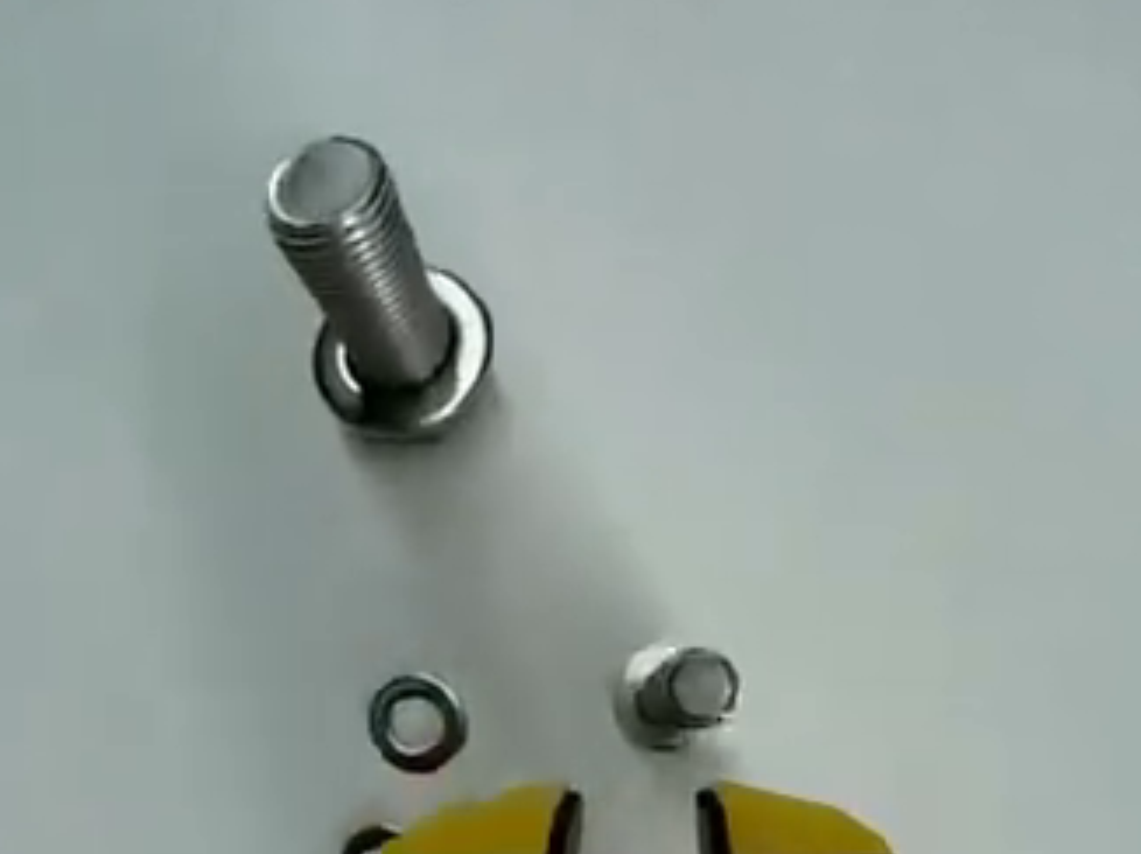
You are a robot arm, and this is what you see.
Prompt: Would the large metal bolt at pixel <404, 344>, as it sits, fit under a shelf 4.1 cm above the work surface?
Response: no

